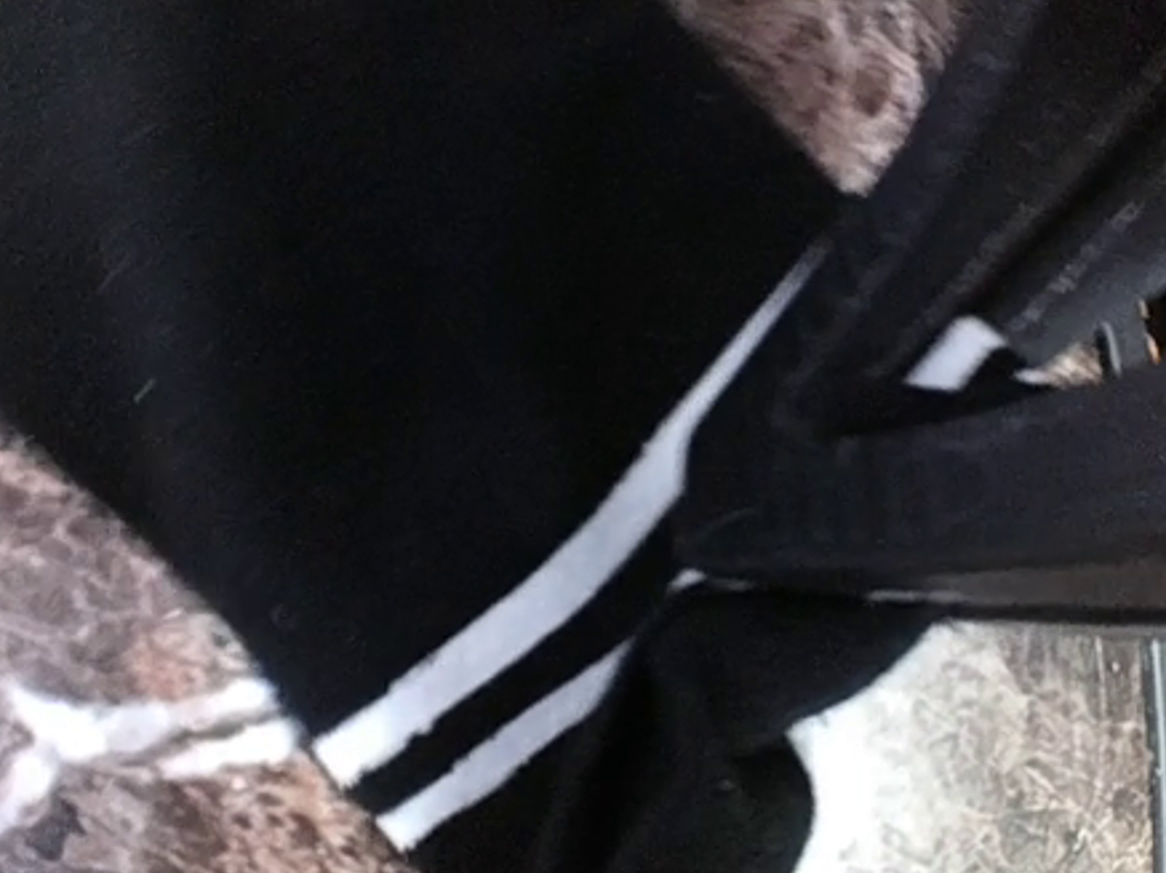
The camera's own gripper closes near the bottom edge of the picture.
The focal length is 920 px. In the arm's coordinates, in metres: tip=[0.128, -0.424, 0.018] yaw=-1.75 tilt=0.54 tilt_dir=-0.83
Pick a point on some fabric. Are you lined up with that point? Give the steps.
Fabric: pixel (278, 150)
Spot straight below the gripper: (672, 852)
Gap right in the image ≈ -0.039 m
Gap up in the image ≈ 0.077 m
Image right, in the arm's axes = (cos(yaw), sin(yaw)) = (cos(-1.75), sin(-1.75)) = (-0.178, -0.984)
Image up, in the arm's axes = (-sin(yaw), cos(yaw)) = (0.984, -0.178)
Move = gap right * image right + gap up * image up = -0.039 * (-0.178, -0.984) + 0.077 * (0.984, -0.178) = (0.083, 0.025) m
Goal = tip + move = (0.128, -0.424) + (0.083, 0.025) = (0.211, -0.399) m
Distance to move = sqrt(0.083^2 + 0.025^2) = 0.087 m
Lined up (within 0.02 m)? 0.087 >= 0.02, so no
